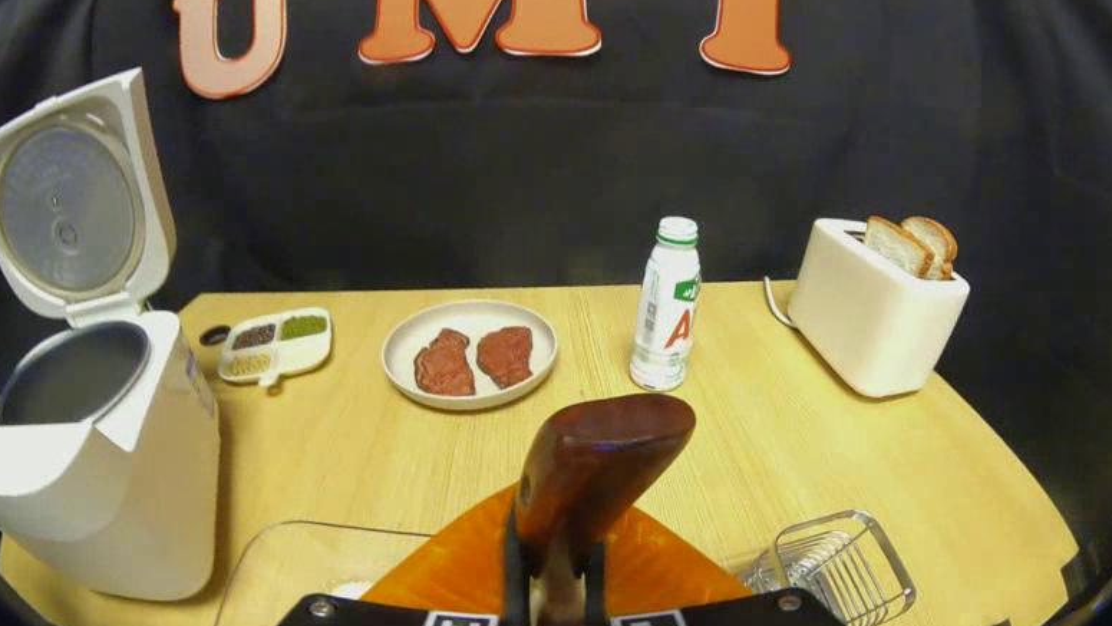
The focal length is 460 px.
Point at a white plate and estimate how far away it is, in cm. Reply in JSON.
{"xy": [478, 318], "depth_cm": 59.8}
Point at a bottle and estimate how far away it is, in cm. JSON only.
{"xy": [669, 285], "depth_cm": 41.8}
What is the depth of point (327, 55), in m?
0.557
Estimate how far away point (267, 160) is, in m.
0.636
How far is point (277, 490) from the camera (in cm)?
32.8
